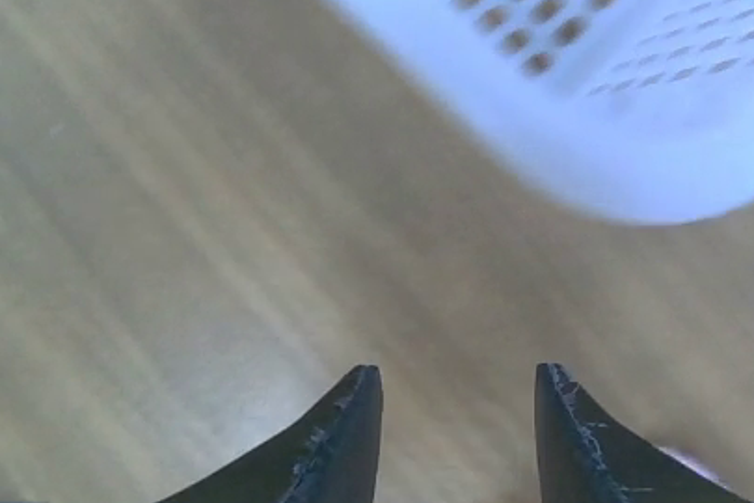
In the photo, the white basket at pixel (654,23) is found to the right of the gripper.
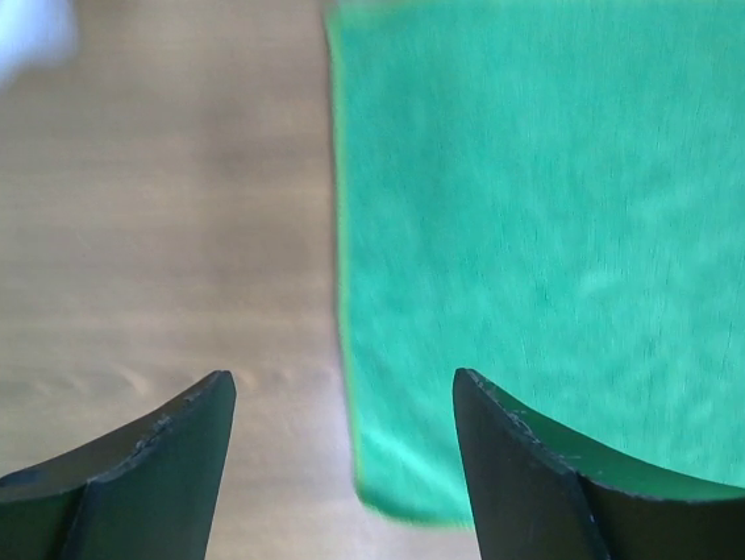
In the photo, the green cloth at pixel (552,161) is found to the right of the gripper.
